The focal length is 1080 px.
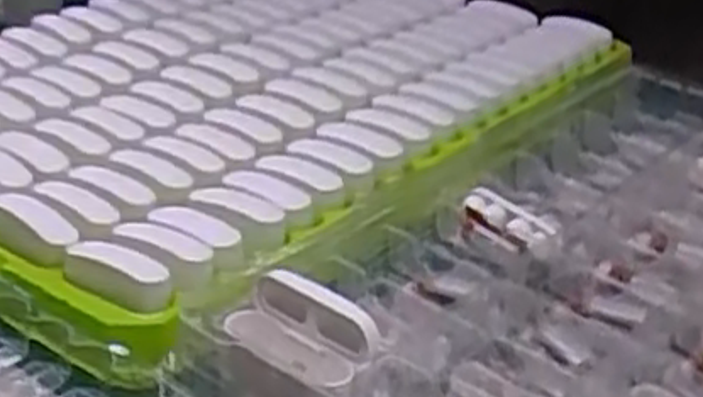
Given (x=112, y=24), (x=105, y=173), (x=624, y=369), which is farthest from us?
(x=112, y=24)

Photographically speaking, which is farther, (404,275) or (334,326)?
(404,275)

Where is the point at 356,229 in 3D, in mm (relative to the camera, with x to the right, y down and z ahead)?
(3, 16, 559)

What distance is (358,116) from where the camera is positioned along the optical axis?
0.753 m

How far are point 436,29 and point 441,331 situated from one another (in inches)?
16.09

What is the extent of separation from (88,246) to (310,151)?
0.183 meters

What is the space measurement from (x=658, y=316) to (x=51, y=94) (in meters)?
0.455

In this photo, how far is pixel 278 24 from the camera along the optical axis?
916 mm

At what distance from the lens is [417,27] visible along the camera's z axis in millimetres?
882

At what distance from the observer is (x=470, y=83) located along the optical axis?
844 mm

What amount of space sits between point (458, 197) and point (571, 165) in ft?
0.407

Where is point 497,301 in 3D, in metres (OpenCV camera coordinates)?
(0.073, 0.051, 0.547)

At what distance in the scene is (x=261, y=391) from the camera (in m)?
0.480

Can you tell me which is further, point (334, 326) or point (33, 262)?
point (33, 262)

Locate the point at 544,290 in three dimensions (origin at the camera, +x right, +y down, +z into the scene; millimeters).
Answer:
(103, 49, 586)

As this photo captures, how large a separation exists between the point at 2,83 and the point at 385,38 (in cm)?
30.0

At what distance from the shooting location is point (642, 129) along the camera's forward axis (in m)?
0.772

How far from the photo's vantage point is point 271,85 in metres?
0.745

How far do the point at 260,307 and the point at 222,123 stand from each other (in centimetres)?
27.5

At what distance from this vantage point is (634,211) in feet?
2.121

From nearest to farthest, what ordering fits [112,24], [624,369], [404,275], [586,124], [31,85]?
[624,369] → [404,275] → [586,124] → [31,85] → [112,24]

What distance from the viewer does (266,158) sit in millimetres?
676

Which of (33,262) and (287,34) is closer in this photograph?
(33,262)
